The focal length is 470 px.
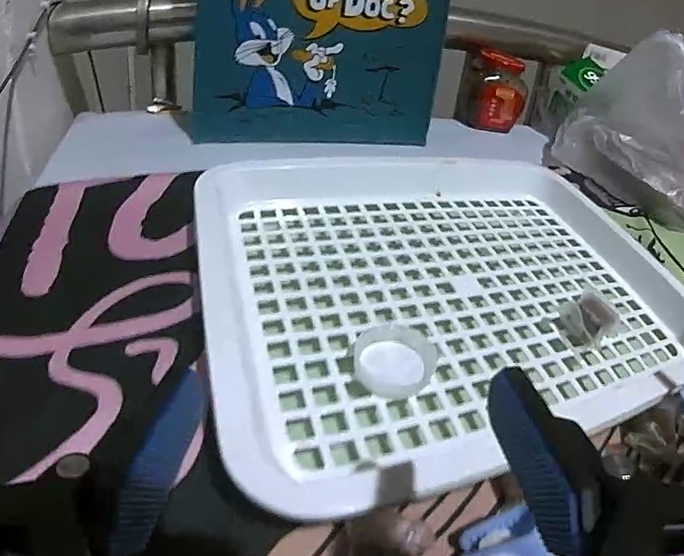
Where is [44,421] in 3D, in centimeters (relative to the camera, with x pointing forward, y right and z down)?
(18.5, -14.2, 7.1)

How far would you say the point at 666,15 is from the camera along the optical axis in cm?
169.2

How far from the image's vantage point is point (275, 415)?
0.204m

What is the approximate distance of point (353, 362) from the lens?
0.766 feet

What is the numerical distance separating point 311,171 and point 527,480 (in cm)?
29.0

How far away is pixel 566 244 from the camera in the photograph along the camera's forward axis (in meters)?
0.351

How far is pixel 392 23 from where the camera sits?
429 mm

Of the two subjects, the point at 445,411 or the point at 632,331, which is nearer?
the point at 445,411

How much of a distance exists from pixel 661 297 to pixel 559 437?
280 millimetres

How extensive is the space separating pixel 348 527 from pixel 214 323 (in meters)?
0.107

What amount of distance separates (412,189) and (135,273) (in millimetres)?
222

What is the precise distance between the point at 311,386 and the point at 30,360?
0.504 feet

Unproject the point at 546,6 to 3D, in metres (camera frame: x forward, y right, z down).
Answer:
(1.580, 0.855, -1.116)

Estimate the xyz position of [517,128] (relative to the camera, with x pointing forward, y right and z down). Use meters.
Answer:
(0.616, 0.252, -0.211)

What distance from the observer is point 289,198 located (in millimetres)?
345

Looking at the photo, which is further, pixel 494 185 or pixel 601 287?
pixel 494 185

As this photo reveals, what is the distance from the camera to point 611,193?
0.468m

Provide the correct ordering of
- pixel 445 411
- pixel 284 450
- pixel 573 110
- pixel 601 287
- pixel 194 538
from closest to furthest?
1. pixel 194 538
2. pixel 284 450
3. pixel 445 411
4. pixel 601 287
5. pixel 573 110

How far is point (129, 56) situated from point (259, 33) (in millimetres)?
620

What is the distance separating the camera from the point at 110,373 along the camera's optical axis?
217 millimetres

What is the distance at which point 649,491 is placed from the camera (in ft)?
0.215

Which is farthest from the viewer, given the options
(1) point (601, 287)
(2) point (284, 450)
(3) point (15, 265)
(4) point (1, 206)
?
(4) point (1, 206)

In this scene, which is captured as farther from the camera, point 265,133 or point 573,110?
point 573,110
